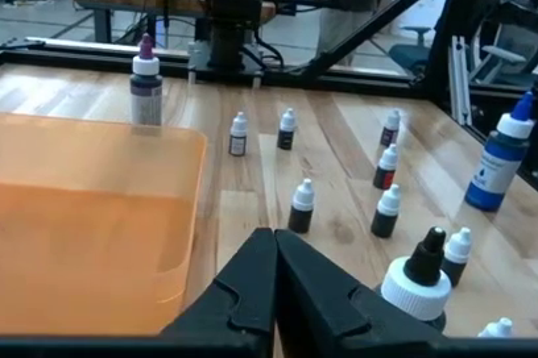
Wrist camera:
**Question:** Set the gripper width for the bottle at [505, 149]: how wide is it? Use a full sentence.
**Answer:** The real-world width of the bottle at [505, 149] is close to 1.4 in.

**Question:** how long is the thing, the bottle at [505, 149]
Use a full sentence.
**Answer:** Physically, the bottle at [505, 149] is about 4.7 in in length.

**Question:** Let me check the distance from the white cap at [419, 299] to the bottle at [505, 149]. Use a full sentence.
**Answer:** The distance of the white cap at [419, 299] from the bottle at [505, 149] is about 11.8 in.

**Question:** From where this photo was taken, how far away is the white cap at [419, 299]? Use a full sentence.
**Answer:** The white cap at [419, 299] is at a depth of 7.0 in.

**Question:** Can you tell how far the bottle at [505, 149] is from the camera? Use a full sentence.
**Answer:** From the lens, the bottle at [505, 149] is about 16.0 in away.

